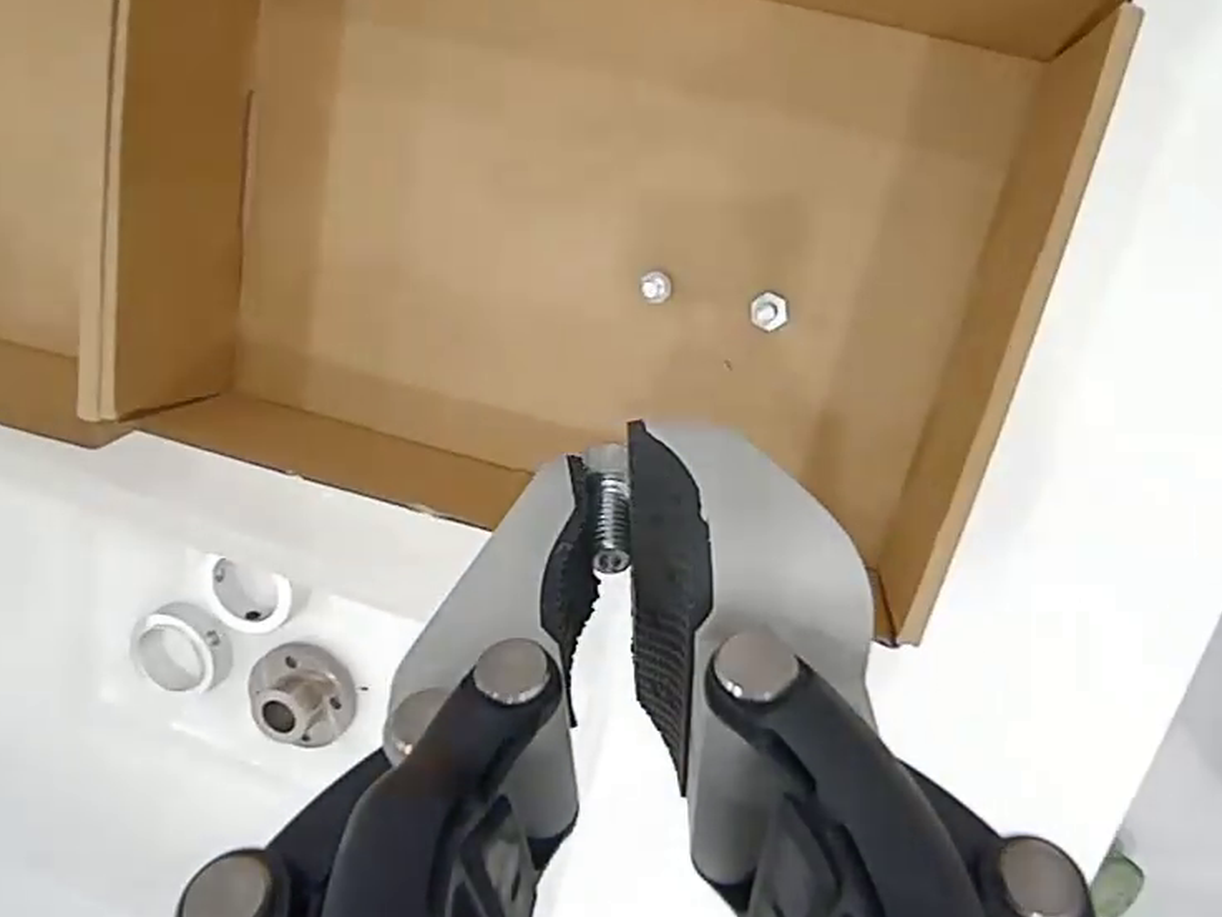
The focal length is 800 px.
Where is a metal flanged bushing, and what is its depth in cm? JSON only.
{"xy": [294, 691], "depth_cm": 38.1}
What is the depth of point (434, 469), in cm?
32.9
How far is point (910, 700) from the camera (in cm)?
35.4
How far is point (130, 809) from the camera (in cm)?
38.6
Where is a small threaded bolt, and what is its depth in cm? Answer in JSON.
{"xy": [605, 517], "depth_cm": 12.7}
